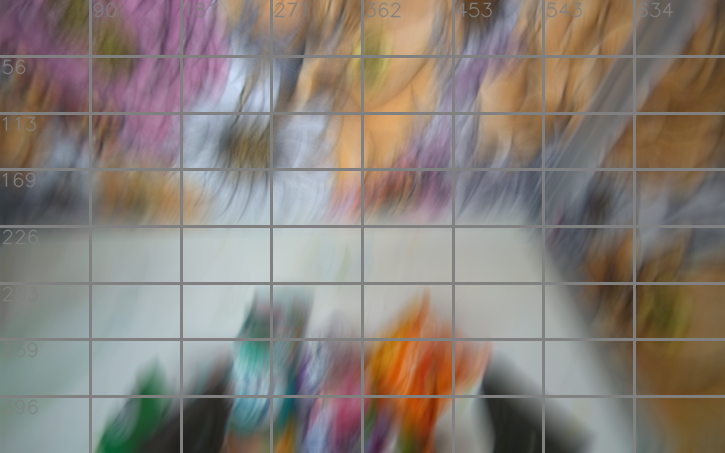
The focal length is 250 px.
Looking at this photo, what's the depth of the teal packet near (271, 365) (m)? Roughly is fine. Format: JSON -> {"answer_m": 0.30}
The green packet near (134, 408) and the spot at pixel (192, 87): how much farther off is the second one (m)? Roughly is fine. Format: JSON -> {"answer_m": 0.13}
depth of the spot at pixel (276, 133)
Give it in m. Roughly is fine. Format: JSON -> {"answer_m": 0.44}
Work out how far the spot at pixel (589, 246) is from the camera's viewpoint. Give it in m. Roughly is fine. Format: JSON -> {"answer_m": 0.43}
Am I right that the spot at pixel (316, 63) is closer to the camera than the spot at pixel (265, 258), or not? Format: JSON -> {"answer": true}
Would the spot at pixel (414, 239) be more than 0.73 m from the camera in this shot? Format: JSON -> {"answer": false}
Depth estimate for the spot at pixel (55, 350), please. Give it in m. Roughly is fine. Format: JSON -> {"answer_m": 0.39}
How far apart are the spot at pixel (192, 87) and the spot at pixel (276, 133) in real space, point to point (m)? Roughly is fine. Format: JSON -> {"answer_m": 0.13}
